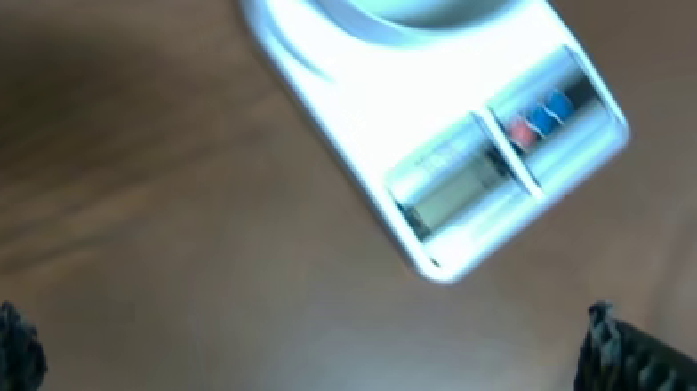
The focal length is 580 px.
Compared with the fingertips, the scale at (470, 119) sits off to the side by 8.4cm right.
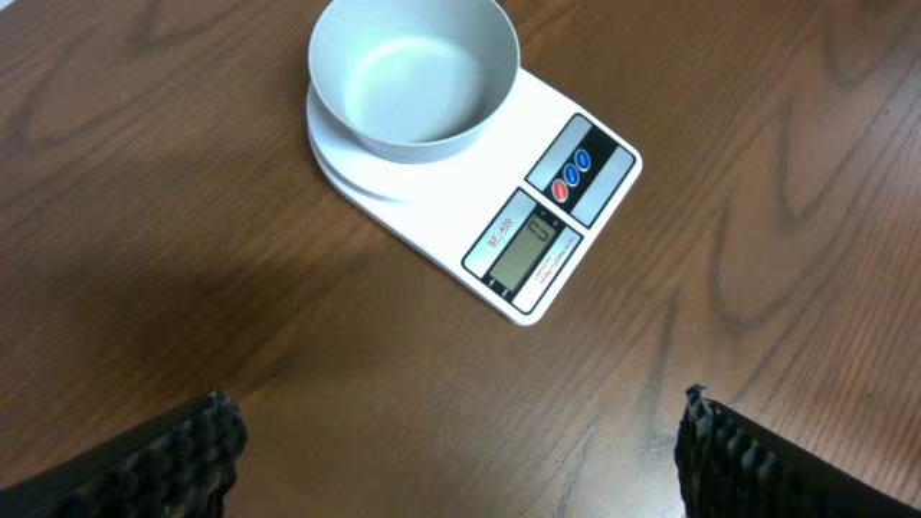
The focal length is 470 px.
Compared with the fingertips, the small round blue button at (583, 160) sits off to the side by 8.3cm right.
